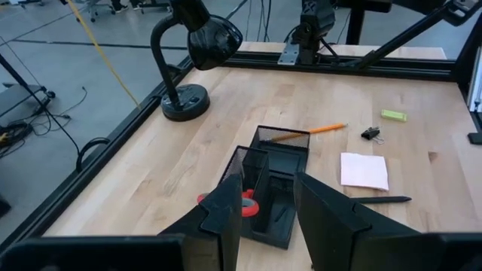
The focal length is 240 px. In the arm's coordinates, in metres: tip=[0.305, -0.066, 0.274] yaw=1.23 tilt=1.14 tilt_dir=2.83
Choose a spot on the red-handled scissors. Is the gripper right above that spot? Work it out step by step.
Red-handled scissors: pixel (250, 204)
Going straight down, the gripper lands: below the picture
Offset right in the picture ≈ -0.014 m
Offset up in the picture ≈ 0.082 m
Picture right, in the arm's axes = (cos(yaw), sin(yaw)) = (cos(1.23), sin(1.23)) = (0.334, 0.942)
Picture up, in the arm's axes = (-sin(yaw), cos(yaw)) = (-0.942, 0.334)
Move = offset right × picture right + offset up × picture up = -0.014 × (0.334, 0.942) + 0.082 × (-0.942, 0.334) = (-0.082, 0.014) m
Target = tip + move = (0.305, -0.066) + (-0.082, 0.014) = (0.223, -0.052) m
Length of the move = √((-0.082)² + 0.014²) = 0.083 m
Lined up (within 0.02 m)? 0.083 ≥ 0.02, so no
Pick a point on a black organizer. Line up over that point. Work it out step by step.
Black organizer: pixel (266, 162)
Going straight down, the gripper lands: below the picture
Offset right in the picture ≈ 0.011 m
Offset up in the picture ≈ 0.177 m
Picture right, in the arm's axes = (cos(yaw), sin(yaw)) = (cos(1.23), sin(1.23)) = (0.334, 0.942)
Picture up, in the arm's axes = (-sin(yaw), cos(yaw)) = (-0.942, 0.334)
Move = offset right × picture right + offset up × picture up = 0.011 × (0.334, 0.942) + 0.177 × (-0.942, 0.334) = (-0.163, 0.069) m
Target = tip + move = (0.305, -0.066) + (-0.163, 0.069) = (0.142, 0.003) m
Length of the move = √((-0.163)² + 0.069²) = 0.177 m
Lined up before the move (within 0.02 m)? 0.177 ≥ 0.02, so no
